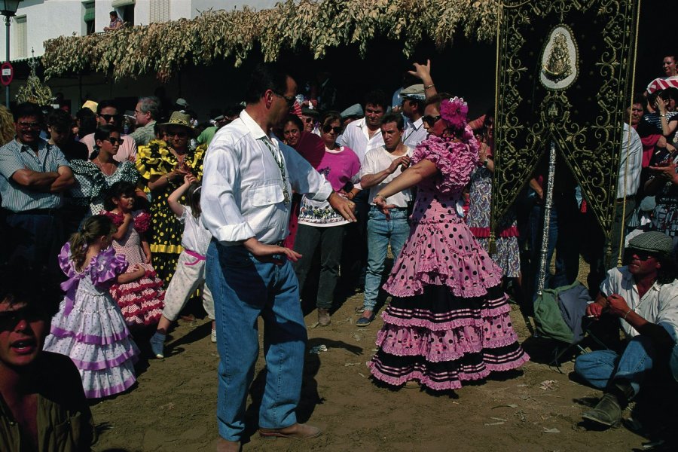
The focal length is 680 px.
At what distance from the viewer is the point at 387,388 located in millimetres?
5211

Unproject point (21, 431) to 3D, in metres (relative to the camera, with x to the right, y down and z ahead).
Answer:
(-1.21, 0.78, 2.60)

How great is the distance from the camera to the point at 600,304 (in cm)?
508

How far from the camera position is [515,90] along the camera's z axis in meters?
6.23

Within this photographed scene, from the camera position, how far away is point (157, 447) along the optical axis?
14.4ft

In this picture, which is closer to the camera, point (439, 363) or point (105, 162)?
point (439, 363)

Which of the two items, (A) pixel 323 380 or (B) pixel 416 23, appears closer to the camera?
(A) pixel 323 380

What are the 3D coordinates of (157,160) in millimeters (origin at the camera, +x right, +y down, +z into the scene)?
(-1896, -682, 7133)

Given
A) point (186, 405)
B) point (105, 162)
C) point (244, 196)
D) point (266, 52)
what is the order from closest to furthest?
1. point (244, 196)
2. point (186, 405)
3. point (105, 162)
4. point (266, 52)

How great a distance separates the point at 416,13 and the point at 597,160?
4.16 metres

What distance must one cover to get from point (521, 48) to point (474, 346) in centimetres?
281

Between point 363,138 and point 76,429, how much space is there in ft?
18.8

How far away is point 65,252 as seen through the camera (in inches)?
212

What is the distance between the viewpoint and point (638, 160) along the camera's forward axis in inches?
261

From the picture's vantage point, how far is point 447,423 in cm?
460

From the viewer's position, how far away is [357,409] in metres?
4.86

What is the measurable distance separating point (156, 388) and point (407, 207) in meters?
3.07

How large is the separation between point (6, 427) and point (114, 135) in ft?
16.4

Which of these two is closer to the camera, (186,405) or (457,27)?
(186,405)

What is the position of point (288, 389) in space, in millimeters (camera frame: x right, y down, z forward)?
(-323, 1040, 4324)

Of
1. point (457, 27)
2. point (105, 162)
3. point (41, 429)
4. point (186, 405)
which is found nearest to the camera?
point (41, 429)

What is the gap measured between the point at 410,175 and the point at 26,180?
3568 mm

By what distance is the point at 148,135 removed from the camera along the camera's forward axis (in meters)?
8.90
